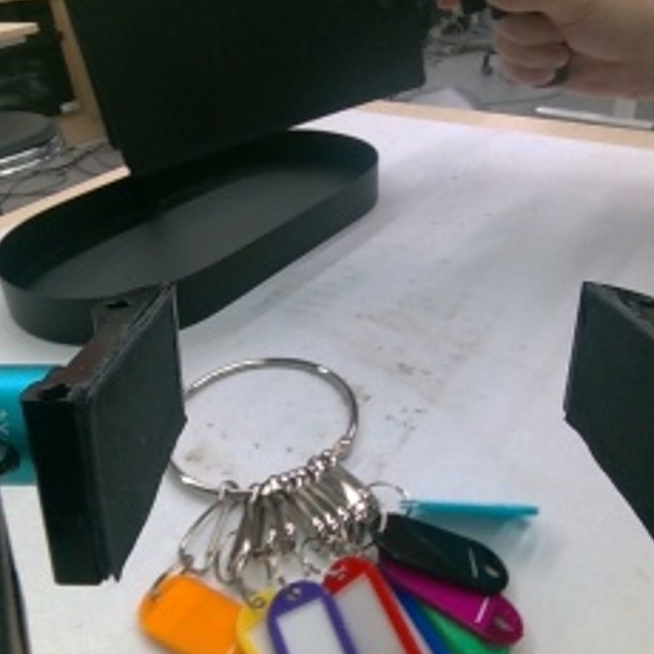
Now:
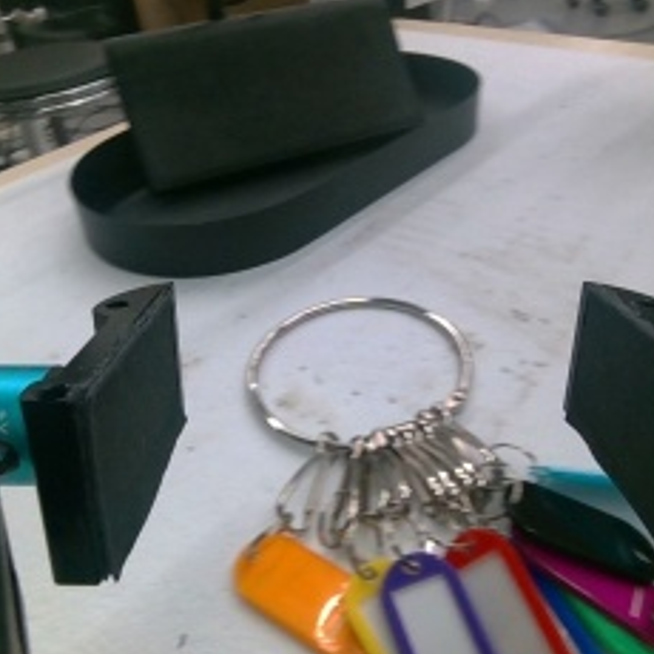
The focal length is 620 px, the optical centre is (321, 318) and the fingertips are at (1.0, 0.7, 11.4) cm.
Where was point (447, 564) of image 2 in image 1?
[325, 589]
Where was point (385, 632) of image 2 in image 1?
[270, 653]
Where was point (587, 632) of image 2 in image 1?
[440, 639]
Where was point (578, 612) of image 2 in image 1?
[433, 623]
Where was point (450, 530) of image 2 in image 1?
[329, 560]
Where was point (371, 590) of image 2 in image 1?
[259, 617]
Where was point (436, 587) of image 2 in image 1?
[315, 610]
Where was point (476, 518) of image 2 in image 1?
[351, 548]
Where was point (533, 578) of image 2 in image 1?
[396, 596]
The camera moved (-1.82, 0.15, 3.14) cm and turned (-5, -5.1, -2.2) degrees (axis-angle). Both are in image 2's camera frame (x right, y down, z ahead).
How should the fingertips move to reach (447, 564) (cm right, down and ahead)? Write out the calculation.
Match in image 1: (325, 589)
Lens distortion: small
Without the rotation = (325, 589) rotated by (5, 5.1, 2.2) degrees = (370, 529)
Shift in x = 370 − 447 = -77 px
Pixels from centre = 370 − 321 = 49 px
Depth = (focal length × move right − pixels from centre × move ahead) / shift = (620 × (-1.82) − 49 × 3.14) / (-77) = (-1128.4 − 153.86) / (-77) = -1282.26 / (-77) = 16.7 cm
Right of the camera = (x − centre x) × depth / focal length = (447 − 321) × 16.7 / 620 = 3.4 cm
Down from the camera = (y − centre y) × depth / focal length = (564 − 318) × 16.7 / 620 = 6.6 cm
From the fingertips = (right, down, depth) − fingertips = (3.4, 6.6, 16.7) − (1.0, 0.7, 11.4) = (2.4, 5.9, 5.3) cm
Would the fingertips close on that exact spot? no
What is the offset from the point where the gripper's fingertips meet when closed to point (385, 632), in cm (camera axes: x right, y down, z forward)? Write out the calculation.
Match in image 1: (270, 653)
Lens distortion: small
Without the rotation = (270, 653) rotated by (5, 5.1, 2.2) degrees = (315, 584)
Shift in x = 315 − 385 = -70 px
Pixels from centre = 315 − 321 = -6 px
Depth = (focal length × move right − pixels from centre × move ahead) / shift = (620 × (-1.82) − (-6) × 3.14) / (-70) = (-1128.4 − (-18.84)) / (-70) = -1109.56 / (-70) = 15.9 cm
Right of the camera = (x − centre x) × depth / focal length = (385 − 321) × 15.9 / 620 = 1.6 cm
Down from the camera = (y − centre y) × depth / focal length = (632 − 318) × 15.9 / 620 = 8.1 cm
From the fingertips = (right, down, depth) − fingertips = (1.6, 8.1, 15.9) − (1.0, 0.7, 11.4) = (0.6, 7.4, 4.5) cm
Would the fingertips close on that exact spot? no
